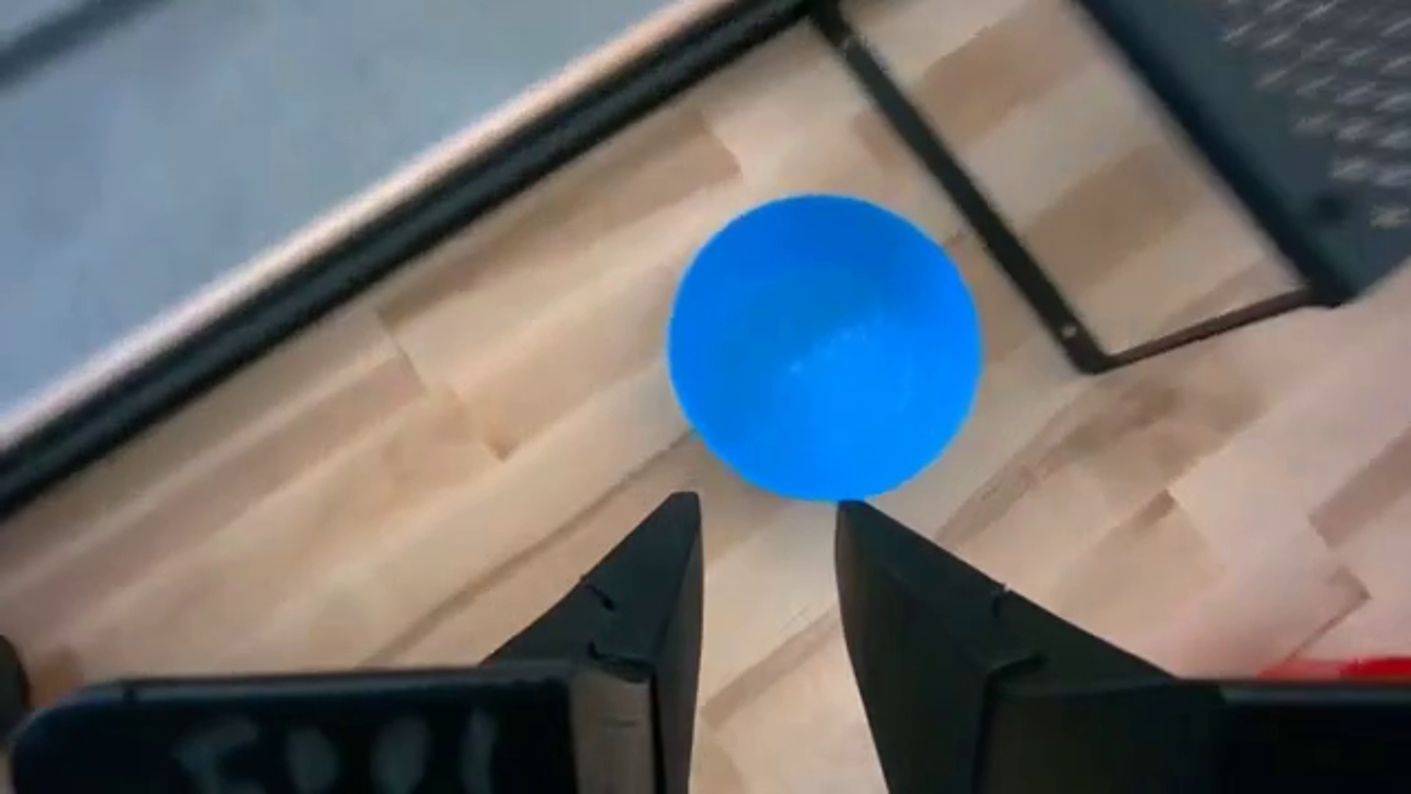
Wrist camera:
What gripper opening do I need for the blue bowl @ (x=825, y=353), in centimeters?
Just about 11.8 cm.
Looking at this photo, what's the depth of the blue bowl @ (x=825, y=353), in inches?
Its depth is about 12.4 in.
